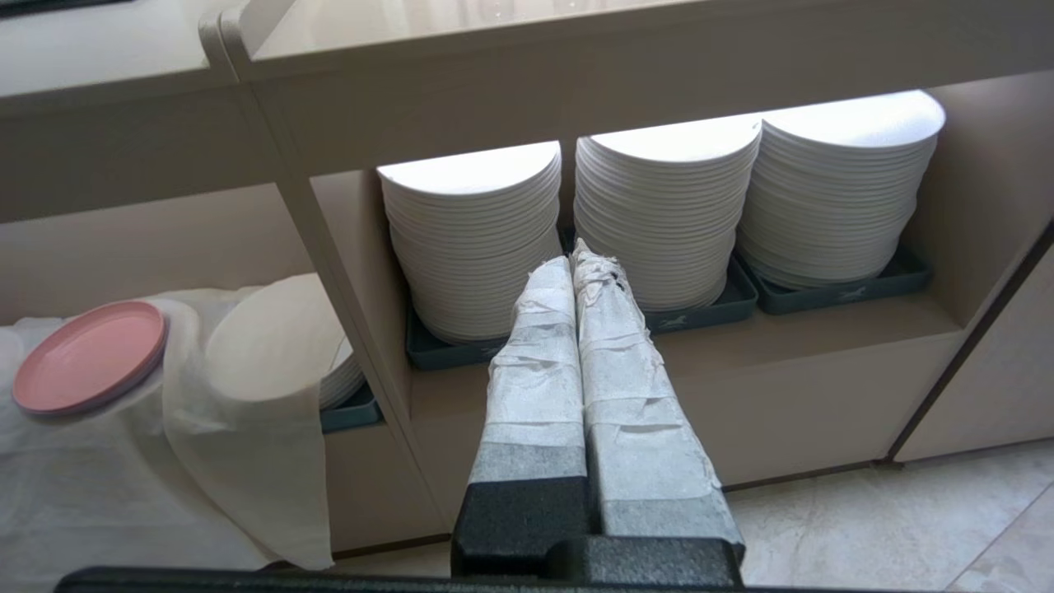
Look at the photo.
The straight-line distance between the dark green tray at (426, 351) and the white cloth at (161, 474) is thirty-nine centimetres.
